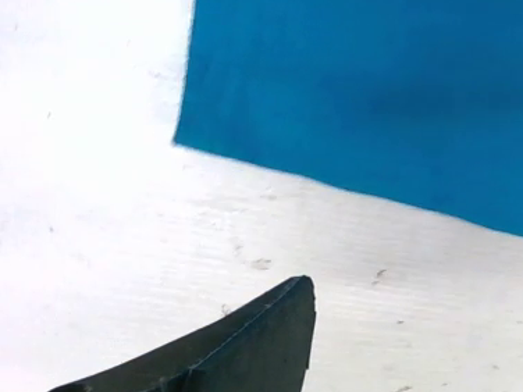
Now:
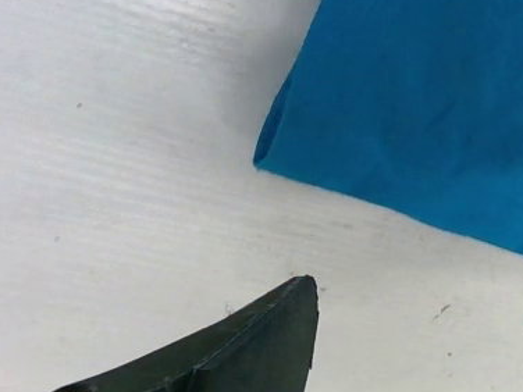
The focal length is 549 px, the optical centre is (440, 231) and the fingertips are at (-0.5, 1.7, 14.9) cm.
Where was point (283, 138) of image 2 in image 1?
[190, 109]
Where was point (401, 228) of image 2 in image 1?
[317, 195]
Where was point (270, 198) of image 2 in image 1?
[202, 177]
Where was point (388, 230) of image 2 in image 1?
[307, 197]
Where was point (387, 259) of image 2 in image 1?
[315, 227]
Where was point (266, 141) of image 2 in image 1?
[181, 120]
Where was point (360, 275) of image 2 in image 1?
[296, 245]
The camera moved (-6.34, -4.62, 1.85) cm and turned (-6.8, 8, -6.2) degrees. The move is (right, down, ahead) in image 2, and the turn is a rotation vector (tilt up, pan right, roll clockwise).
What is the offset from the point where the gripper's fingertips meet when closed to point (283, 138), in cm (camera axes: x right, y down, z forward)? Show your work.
In image 1: (190, 109)
Lens distortion: small
With the camera's turn undone = (190, 109) rotated by (6.8, -8, 6.2) degrees = (99, -9)
Parallax in x = 99 − 283 = -184 px
Pixels from centre = 99 − 440 = -341 px
Depth = (focal length × move right − pixels from centre × move ahead) ÷ parallax = (549 × (-6.34) − (-341) × 1.85) ÷ (-184) = (-3480.66 − (-630.85)) ÷ (-184) = -2849.81 ÷ (-184) = 15.5 cm
Right of the camera = (x − centre x) × depth ÷ focal length = (283 − 440) × 15.5 ÷ 549 = -4.4 cm
Down from the camera = (y − centre y) × depth ÷ focal length = (138 − 231) × 15.5 ÷ 549 = -2.6 cm
From the fingertips = (right, down, depth) − fingertips = (-4.4, -2.6, 15.5) − (-0.5, 1.7, 14.9) = (-3.9, -4.3, 0.6) cm
Between the fingers? no
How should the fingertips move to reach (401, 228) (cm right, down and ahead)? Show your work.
In image 1: (317, 195)
Lens distortion: small
With the camera's turn undone = (317, 195) rotated by (6.8, -8, 6.2) degrees = (239, 108)
Parallax in x = 239 − 401 = -162 px
Pixels from centre = 239 − 440 = -201 px
Depth = (focal length × move right − pixels from centre × move ahead) ÷ parallax = (549 × (-6.34) − (-201) × 1.85) ÷ (-162) = (-3480.66 − (-371.85)) ÷ (-162) = -3108.81 ÷ (-162) = 19.2 cm
Right of the camera = (x − centre x) × depth ÷ focal length = (401 − 440) × 19.2 ÷ 549 = -1.4 cm
Down from the camera = (y − centre y) × depth ÷ focal length = (228 − 231) × 19.2 ÷ 549 = -0.1 cm
From the fingertips = (right, down, depth) − fingertips = (-1.4, -0.1, 19.2) − (-0.5, 1.7, 14.9) = (-0.9, -1.8, 4.3) cm
Between the fingers? no
